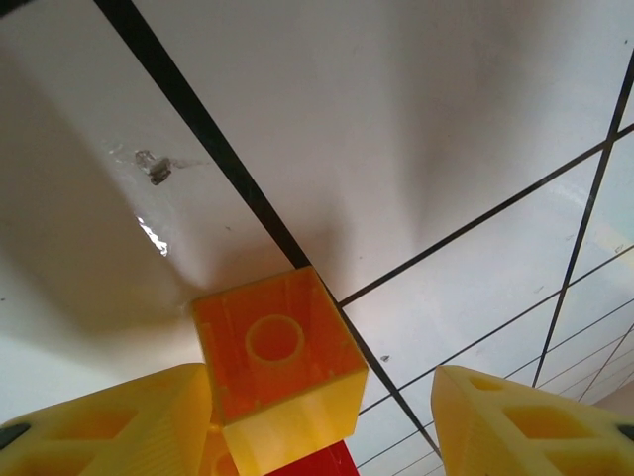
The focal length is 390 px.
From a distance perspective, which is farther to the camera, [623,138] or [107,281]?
[623,138]

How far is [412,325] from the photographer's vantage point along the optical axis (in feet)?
0.498

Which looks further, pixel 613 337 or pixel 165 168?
pixel 613 337

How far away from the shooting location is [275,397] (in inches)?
3.21

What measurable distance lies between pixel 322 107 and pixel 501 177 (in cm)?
6.4

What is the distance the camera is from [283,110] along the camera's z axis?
69 millimetres

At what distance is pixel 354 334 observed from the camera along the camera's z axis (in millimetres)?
137

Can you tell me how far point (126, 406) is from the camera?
7.1cm

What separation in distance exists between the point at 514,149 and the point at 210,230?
81 millimetres

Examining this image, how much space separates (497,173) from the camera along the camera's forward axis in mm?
108

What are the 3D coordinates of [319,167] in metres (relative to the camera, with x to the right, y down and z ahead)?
(0.001, -0.015, 0.081)

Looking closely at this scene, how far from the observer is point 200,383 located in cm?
8.5

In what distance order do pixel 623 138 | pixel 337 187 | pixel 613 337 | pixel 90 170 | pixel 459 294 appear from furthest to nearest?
pixel 613 337
pixel 459 294
pixel 623 138
pixel 337 187
pixel 90 170

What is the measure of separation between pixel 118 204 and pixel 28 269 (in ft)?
0.068

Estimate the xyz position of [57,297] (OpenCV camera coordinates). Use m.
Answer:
(-0.051, 0.011, 0.077)

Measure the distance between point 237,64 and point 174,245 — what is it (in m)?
0.038

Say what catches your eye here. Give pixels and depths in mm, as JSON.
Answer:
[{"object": "tiles", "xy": [416, 119], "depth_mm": 83}]

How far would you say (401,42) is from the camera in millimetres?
70
